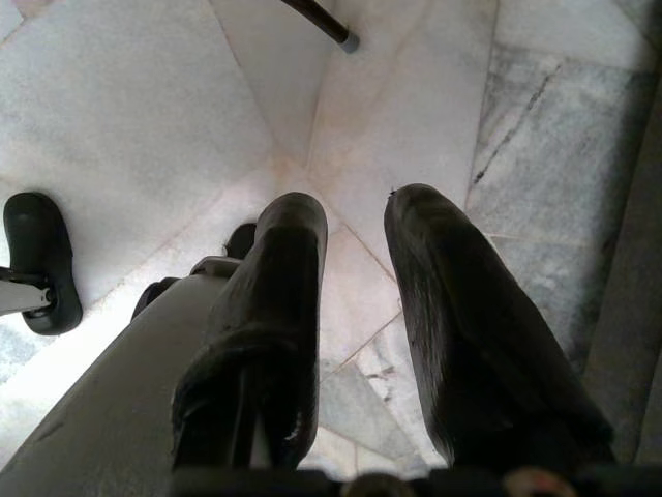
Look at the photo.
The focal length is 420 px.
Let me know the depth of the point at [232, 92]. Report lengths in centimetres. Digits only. 57.9
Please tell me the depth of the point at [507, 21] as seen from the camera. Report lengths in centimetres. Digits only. 60.1
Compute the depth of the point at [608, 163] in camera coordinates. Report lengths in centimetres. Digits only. 66.1
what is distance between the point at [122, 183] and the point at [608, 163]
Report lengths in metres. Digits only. 0.731
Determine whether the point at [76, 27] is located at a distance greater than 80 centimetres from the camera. No
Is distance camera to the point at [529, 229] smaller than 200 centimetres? Yes
